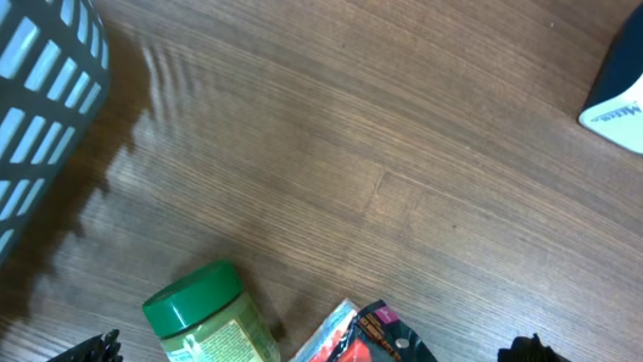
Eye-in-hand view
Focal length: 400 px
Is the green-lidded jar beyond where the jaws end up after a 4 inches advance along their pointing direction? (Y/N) Y
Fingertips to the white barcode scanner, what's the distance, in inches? Roughly 13.7 inches
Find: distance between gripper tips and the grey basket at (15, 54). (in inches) Roughly 6.3 inches
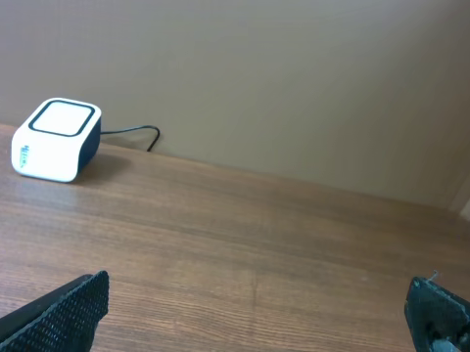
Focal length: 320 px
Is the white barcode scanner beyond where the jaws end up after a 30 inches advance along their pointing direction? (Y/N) N
